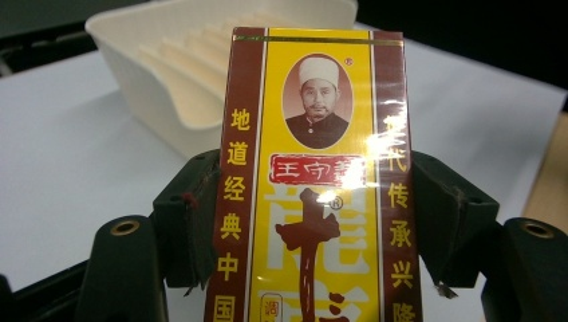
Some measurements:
**Question:** Which is closest to the camera between the point at (56,51) and the point at (245,223)? Answer in JSON.
**Answer:** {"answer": "point at (245,223)"}

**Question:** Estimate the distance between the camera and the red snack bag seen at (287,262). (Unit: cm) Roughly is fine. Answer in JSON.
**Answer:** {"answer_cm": null}

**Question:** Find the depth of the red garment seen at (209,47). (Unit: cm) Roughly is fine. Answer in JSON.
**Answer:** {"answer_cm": null}

